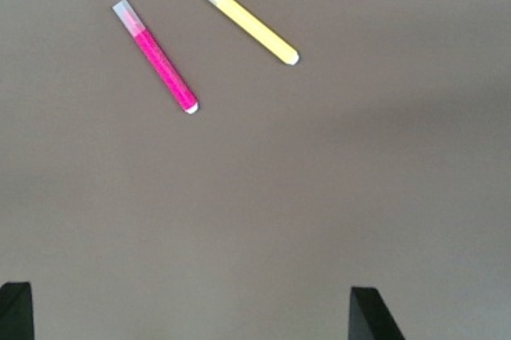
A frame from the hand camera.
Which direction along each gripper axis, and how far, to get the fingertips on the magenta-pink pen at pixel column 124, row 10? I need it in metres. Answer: Left by 0.090 m, up by 0.106 m, forward by 0.375 m
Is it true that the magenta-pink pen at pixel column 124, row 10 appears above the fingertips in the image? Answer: Yes
